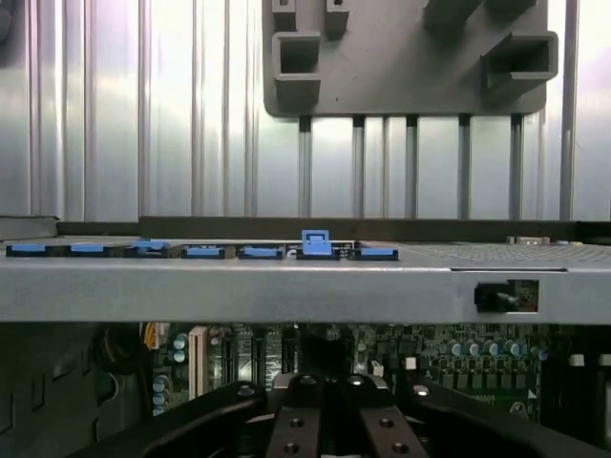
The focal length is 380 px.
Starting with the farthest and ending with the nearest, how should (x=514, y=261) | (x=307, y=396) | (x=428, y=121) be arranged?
(x=428, y=121), (x=514, y=261), (x=307, y=396)

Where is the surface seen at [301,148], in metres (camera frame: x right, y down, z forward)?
(-0.003, -0.063, 0.278)

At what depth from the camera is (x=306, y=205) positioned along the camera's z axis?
279 millimetres

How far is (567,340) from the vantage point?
0.858ft

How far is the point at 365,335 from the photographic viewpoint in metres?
0.26

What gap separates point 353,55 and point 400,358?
0.22 m

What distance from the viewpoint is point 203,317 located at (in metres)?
0.11

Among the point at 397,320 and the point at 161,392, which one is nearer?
the point at 397,320

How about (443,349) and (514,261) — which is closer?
(514,261)

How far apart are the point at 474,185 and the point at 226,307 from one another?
0.771ft

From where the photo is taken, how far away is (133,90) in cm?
27.3

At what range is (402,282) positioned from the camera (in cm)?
11.1

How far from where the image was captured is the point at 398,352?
0.26m

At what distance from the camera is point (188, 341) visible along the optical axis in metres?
0.26

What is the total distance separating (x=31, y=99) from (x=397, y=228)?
0.924 ft

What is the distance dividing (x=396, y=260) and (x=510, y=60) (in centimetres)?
21.2

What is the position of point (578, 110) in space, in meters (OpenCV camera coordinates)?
(0.207, -0.093, 0.281)

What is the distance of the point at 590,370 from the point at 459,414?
0.782ft

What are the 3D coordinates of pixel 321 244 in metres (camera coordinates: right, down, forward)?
(0.006, 0.004, 0.142)

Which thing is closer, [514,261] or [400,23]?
[514,261]

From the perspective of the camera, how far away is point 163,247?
0.13 m

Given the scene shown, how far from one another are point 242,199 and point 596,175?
0.878 ft

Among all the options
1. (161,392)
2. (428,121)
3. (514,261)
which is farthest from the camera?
(428,121)
